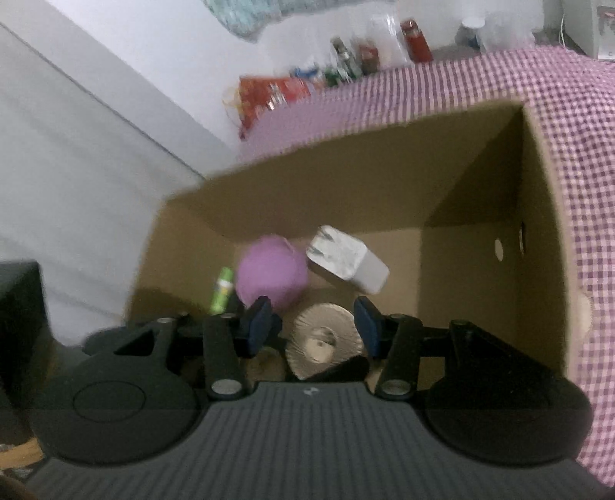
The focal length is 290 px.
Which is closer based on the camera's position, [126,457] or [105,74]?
[126,457]

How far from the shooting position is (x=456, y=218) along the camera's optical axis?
0.20 metres

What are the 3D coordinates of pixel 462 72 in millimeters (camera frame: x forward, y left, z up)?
(260, -176, 203)

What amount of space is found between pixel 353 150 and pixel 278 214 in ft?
0.32

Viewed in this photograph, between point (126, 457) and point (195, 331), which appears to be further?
point (195, 331)

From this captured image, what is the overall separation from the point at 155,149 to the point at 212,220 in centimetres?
108.3

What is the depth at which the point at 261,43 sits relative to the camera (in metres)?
1.12

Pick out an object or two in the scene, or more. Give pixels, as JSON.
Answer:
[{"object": "purple checked cloth", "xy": [577, 154]}, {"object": "box", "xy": [546, 269]}]

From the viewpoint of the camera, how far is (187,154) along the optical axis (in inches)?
42.57

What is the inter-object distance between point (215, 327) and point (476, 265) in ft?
0.58

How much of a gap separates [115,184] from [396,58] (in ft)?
4.22

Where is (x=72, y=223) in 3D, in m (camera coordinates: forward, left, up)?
(0.807, 0.907, 0.085)

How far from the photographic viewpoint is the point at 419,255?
21.1cm

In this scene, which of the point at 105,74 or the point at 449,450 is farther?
the point at 105,74

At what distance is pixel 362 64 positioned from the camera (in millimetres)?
1075

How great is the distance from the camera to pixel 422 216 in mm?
208

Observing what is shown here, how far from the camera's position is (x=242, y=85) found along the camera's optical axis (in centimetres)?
98.4

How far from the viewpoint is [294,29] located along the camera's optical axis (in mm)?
1029
